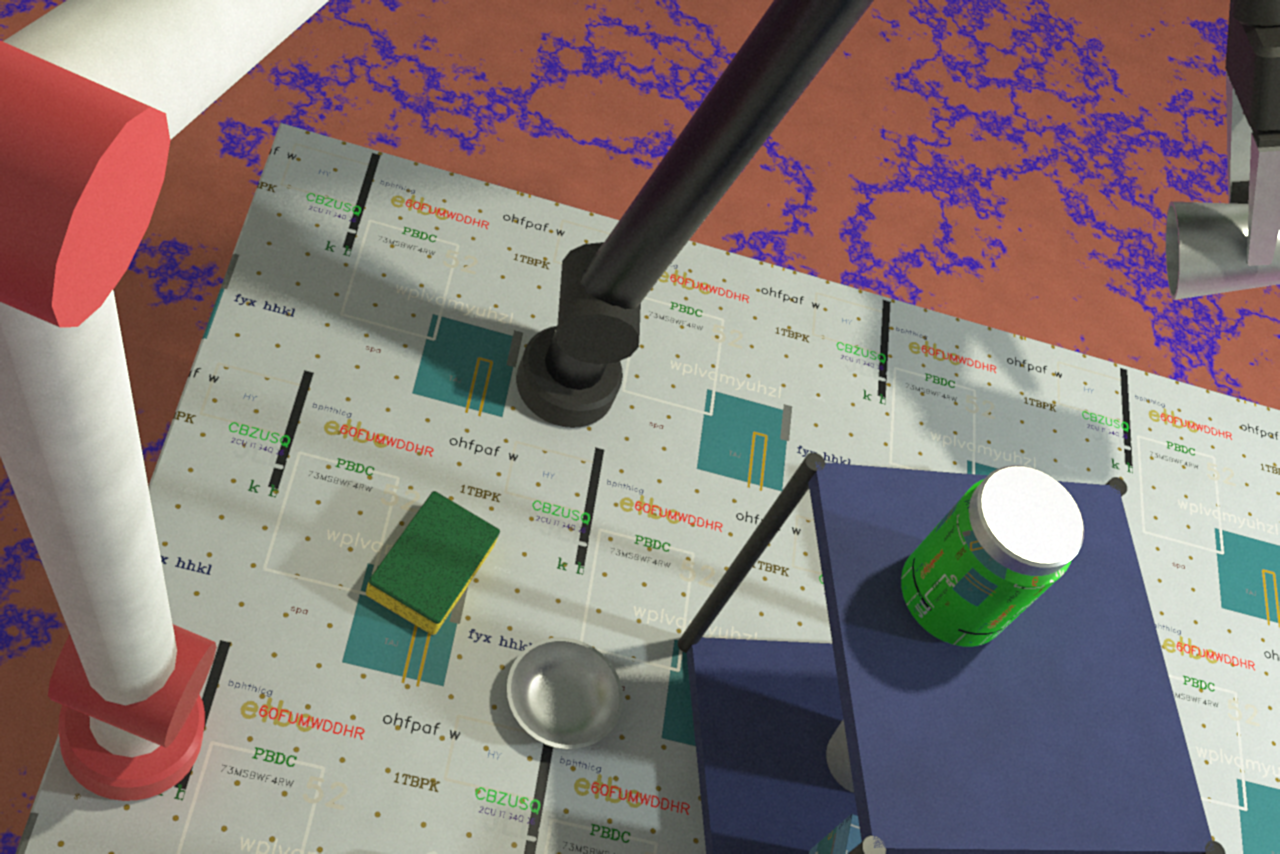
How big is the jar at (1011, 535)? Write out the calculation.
Physical size ≈ 12.3 cm
Opposite edges: (922, 626), (1061, 486)
Size in pixels = √((1061 - 922)² + (626 - 486)²) = 197 px
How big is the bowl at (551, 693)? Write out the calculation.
Physical size ≈ 8.8 cm
Opposite edges: (507, 693), (622, 693)
Size in pixels = 622 - 507 = 115 px
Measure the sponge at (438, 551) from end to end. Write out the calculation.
Physical size ≈ 9.9 cm
Opposite edges: (397, 613), (466, 510)
Size in pixels = √((466 - 397)² + (613 - 510)²) = 124 px
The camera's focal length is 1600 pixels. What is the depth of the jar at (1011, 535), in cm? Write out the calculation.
Depth = focal length × physical size / size in pixels = 1600 × 12.3 / 197 = 99.9 cm
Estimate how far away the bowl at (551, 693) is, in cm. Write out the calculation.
Depth = focal length × physical size / size in pixels = 1600 × 8.8 / 115 = 122.4 cm
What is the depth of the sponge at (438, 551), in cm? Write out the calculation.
Depth = focal length × physical size / size in pixels = 1600 × 9.9 / 124 = 127.7 cm
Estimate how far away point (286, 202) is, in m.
1.40
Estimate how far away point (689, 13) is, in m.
2.65
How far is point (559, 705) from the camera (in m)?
1.22
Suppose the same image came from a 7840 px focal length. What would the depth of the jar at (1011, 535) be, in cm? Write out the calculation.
Depth = focal length × physical size / size in pixels = 7840 × 12.3 / 197 = 489.5 cm
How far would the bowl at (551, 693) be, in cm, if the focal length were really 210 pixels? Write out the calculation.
Depth = focal length × physical size / size in pixels = 210 × 8.8 / 115 = 16.1 cm
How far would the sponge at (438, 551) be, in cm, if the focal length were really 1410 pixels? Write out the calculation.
Depth = focal length × physical size / size in pixels = 1410 × 9.9 / 124 = 112.6 cm
